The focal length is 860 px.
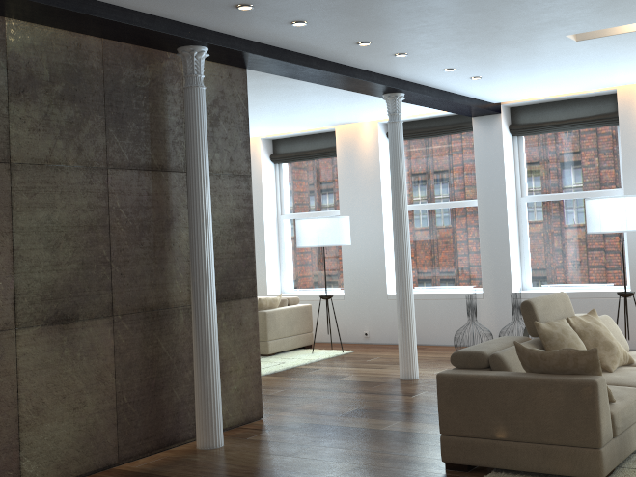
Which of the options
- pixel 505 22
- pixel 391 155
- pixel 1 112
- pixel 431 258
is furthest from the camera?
pixel 431 258

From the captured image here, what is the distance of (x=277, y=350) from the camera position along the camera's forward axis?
10984 millimetres

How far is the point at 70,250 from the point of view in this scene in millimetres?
5626

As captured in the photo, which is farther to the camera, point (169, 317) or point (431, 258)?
point (431, 258)

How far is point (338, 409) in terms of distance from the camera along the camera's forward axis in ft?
24.0

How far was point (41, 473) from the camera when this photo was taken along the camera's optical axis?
5.39 metres

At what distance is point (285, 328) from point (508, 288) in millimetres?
2887

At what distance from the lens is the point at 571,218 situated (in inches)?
408

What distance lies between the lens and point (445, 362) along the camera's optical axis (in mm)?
9616

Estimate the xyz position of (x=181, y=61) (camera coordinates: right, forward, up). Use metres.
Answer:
(-1.04, 6.53, 1.35)

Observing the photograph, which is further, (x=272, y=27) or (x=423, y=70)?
(x=423, y=70)

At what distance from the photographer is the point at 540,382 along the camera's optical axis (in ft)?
16.0

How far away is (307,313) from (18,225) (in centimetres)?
655

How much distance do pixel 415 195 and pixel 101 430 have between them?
6.73 meters

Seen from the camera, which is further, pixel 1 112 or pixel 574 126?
pixel 574 126

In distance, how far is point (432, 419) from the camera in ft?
22.0

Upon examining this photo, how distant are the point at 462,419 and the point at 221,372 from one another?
7.43 ft

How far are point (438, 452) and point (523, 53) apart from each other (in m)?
3.67

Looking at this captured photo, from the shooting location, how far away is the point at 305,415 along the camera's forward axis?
282 inches

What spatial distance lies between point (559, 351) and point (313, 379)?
4382 mm

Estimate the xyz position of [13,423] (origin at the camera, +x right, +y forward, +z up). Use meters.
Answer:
(-1.81, 5.24, -1.10)

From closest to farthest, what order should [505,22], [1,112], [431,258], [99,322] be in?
[1,112] → [99,322] → [505,22] → [431,258]

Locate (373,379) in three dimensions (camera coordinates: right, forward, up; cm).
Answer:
(56, 874, -143)
